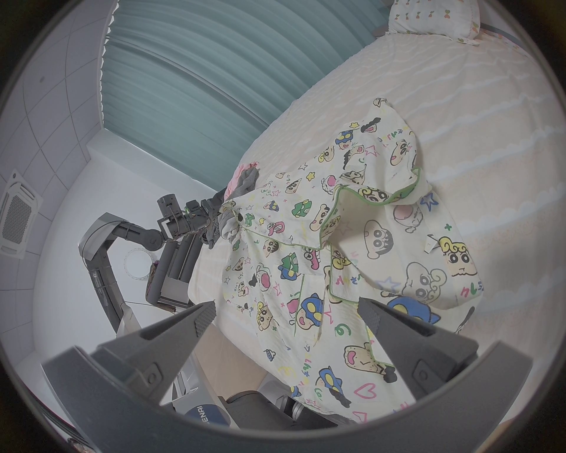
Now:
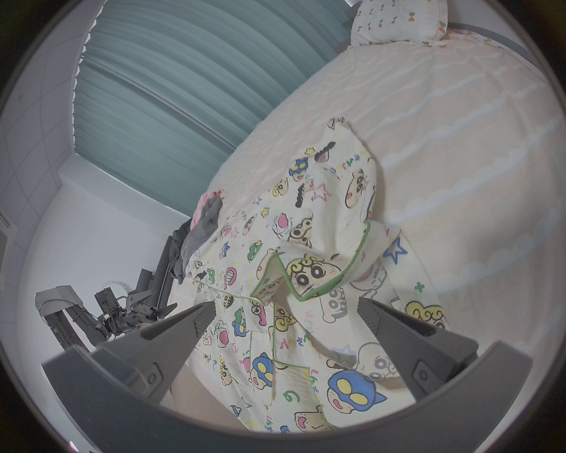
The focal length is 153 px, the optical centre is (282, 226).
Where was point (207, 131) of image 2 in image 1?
[240, 107]
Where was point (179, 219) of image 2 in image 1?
[210, 192]
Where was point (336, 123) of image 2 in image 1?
[382, 101]
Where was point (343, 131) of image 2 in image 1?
[388, 109]
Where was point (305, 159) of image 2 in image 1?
[350, 131]
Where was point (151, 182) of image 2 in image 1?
[182, 156]
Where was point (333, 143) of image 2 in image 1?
[379, 119]
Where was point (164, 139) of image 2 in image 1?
[197, 114]
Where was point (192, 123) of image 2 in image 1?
[225, 99]
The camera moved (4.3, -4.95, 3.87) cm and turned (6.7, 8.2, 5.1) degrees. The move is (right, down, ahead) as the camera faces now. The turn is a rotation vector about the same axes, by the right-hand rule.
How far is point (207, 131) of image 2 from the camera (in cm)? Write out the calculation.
In image 1: (240, 107)
Lens distortion: too large to triangulate
Estimated depth ≈ 130.5 cm
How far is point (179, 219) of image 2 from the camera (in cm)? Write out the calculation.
In image 1: (210, 192)
Lens distortion: too large to triangulate
Estimated depth ≈ 232.2 cm
